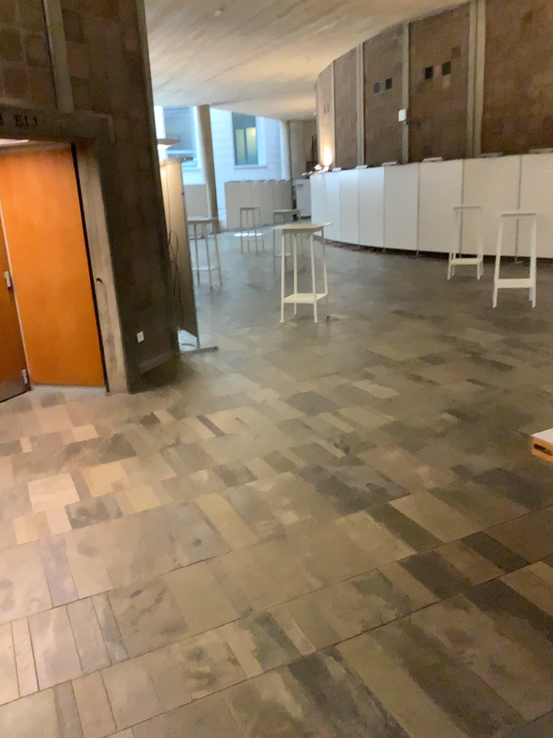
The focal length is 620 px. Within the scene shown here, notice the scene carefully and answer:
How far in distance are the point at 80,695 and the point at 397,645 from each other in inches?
44.5

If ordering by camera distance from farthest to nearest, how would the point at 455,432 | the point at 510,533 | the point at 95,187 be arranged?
the point at 95,187 > the point at 455,432 > the point at 510,533

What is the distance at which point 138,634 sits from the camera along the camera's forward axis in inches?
94.1

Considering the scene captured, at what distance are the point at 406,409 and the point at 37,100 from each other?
11.5ft

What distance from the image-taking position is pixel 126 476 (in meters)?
3.74

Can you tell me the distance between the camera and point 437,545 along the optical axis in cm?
286

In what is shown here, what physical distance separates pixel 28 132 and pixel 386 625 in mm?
3778

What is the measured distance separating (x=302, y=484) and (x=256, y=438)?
75 centimetres

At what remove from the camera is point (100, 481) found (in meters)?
3.68

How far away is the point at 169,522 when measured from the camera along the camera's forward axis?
318 centimetres

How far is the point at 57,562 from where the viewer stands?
9.46 feet

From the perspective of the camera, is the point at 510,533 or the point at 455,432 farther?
the point at 455,432

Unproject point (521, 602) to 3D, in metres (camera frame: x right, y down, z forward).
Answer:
(0.98, 0.96, 2.45)

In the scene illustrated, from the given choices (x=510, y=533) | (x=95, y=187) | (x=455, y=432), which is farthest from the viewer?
(x=95, y=187)

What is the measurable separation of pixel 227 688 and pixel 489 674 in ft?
2.94

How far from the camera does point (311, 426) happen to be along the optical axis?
14.2ft

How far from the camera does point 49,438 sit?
4.43 metres

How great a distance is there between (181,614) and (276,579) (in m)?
0.43

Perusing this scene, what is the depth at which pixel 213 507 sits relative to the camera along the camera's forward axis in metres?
3.31

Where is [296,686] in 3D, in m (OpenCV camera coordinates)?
(0.07, 1.11, 2.10)

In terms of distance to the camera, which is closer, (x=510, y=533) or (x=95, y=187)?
(x=510, y=533)

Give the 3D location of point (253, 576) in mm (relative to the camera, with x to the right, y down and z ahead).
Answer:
(-96, 947, 2703)
